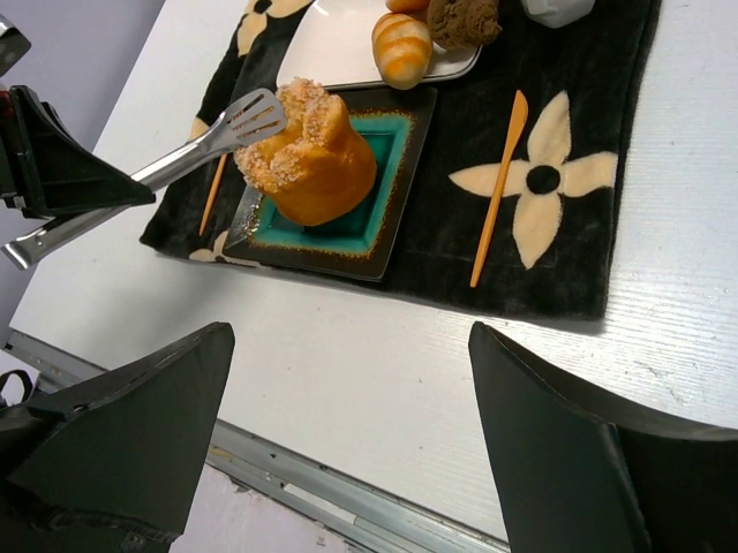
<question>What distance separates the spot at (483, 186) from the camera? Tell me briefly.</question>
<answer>Approximately 40.0 centimetres.</answer>
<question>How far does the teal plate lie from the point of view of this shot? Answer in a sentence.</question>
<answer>It's 42.9 centimetres away.</answer>
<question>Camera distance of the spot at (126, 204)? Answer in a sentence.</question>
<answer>The camera is 38.7 centimetres from the spot at (126, 204).</answer>
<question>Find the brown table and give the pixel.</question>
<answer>The camera can't see the brown table from here.</answer>
